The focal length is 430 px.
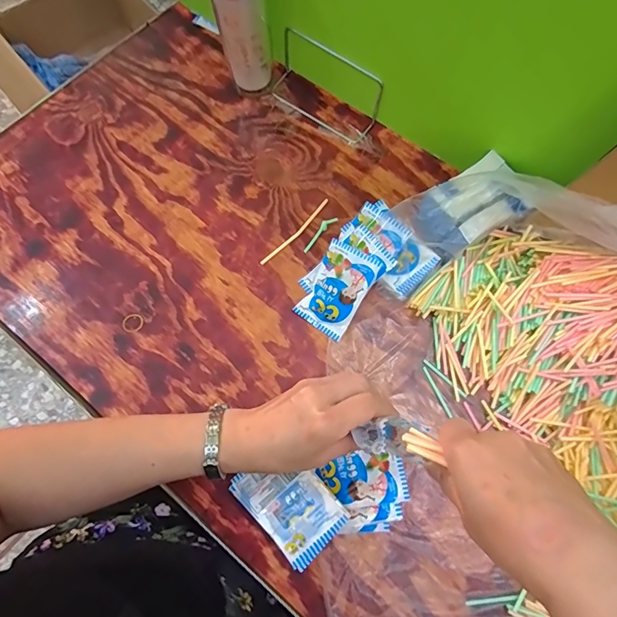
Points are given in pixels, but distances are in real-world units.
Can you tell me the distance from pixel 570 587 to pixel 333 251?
0.373m

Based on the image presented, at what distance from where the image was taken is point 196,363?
494 millimetres

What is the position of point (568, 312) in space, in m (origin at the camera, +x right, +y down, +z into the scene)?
(0.285, 0.005, 0.472)

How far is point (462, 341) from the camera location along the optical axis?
505 millimetres

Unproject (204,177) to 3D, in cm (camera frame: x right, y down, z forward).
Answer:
(-13.5, -17.1, 56.2)

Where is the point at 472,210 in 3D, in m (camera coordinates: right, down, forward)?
(0.185, -0.111, 0.485)

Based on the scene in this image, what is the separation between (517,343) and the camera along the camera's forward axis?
48.3cm

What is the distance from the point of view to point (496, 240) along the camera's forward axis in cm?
51.7

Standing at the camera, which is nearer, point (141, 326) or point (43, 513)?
point (43, 513)

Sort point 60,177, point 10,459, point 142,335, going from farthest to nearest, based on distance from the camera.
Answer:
1. point 60,177
2. point 142,335
3. point 10,459

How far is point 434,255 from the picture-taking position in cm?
51.8

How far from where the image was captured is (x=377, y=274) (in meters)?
0.487

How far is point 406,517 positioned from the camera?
0.451 metres

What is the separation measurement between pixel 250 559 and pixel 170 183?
0.451 metres

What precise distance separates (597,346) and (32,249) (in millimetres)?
660

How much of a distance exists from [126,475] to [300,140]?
45.7cm

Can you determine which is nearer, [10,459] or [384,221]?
[10,459]

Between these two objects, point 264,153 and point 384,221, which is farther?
point 264,153

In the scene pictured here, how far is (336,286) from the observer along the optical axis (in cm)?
49.3

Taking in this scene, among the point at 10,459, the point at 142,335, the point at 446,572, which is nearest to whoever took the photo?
the point at 10,459

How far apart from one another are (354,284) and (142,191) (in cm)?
30.1

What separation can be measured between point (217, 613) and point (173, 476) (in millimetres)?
118

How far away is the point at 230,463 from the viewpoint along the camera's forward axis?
0.339 m
